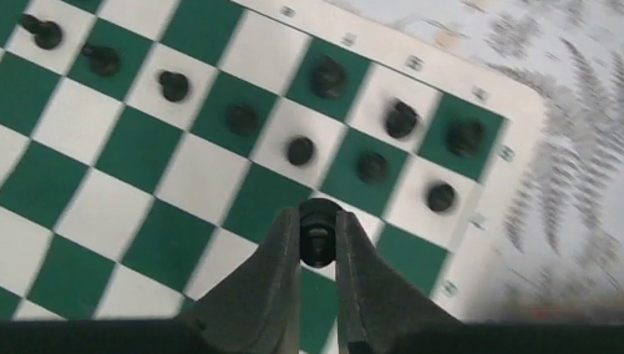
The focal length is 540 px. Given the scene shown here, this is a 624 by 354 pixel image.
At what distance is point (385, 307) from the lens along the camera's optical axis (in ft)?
0.27

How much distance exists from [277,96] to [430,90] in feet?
0.26

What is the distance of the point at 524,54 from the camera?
10.88 inches

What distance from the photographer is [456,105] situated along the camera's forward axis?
27.4 cm

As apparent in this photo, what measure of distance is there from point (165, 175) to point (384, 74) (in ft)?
0.41

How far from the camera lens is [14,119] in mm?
285

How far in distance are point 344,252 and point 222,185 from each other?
17.2 centimetres

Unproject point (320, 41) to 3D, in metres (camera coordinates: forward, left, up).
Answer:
(0.282, -0.005, 0.072)

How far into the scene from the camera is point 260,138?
278mm

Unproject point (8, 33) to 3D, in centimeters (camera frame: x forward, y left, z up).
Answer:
(29.1, 16.5, 7.8)

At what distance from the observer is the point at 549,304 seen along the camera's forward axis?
26.2cm

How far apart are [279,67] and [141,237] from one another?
11.2cm

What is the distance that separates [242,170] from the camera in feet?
0.91

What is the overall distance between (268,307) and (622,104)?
258 millimetres

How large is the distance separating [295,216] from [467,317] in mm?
158

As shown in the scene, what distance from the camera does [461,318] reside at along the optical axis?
263mm

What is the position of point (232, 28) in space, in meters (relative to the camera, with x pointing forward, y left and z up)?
(0.285, 0.043, 0.080)

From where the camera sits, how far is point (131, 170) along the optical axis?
0.28 meters
